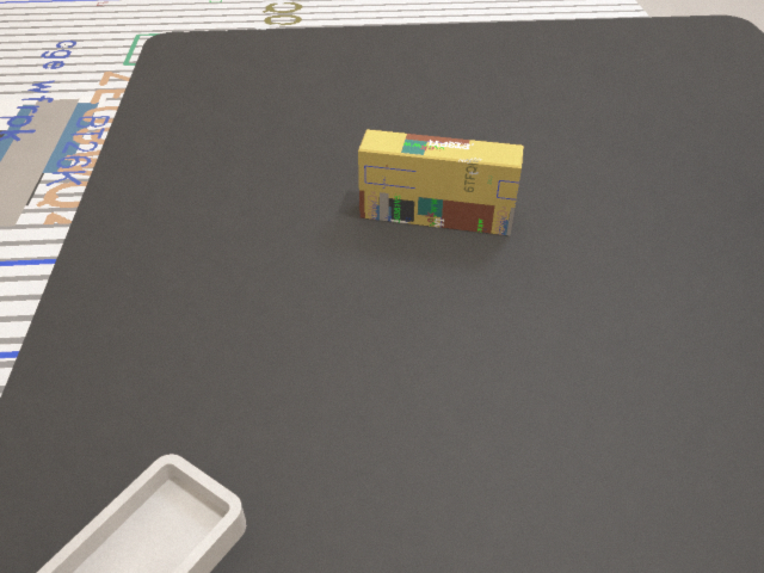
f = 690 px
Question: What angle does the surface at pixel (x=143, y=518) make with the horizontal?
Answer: 0 deg.

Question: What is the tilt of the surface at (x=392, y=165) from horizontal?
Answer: 90 deg.

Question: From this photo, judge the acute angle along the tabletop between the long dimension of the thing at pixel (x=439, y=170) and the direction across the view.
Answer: 11 deg.

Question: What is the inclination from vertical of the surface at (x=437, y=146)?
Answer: 90 deg.

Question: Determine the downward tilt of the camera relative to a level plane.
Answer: 43 deg.

